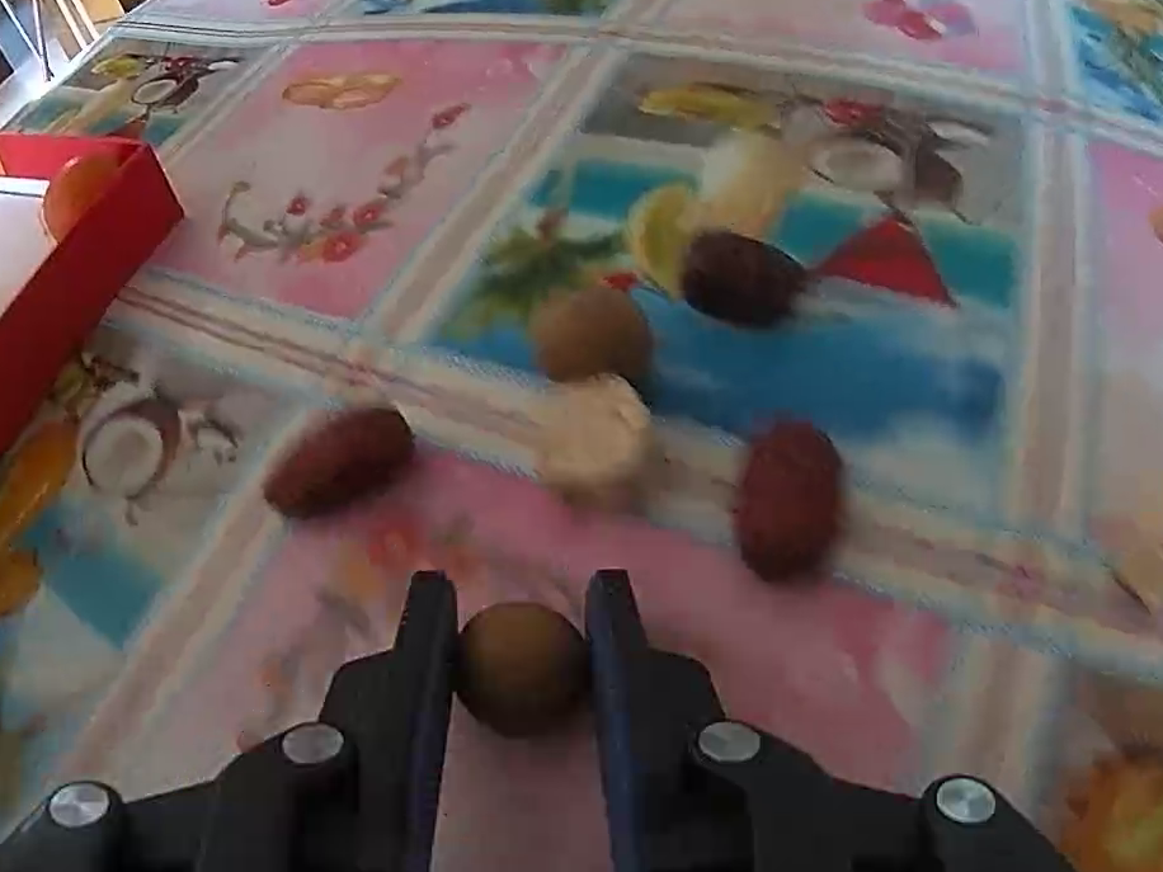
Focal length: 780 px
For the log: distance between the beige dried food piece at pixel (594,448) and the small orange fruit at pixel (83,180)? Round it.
7 in
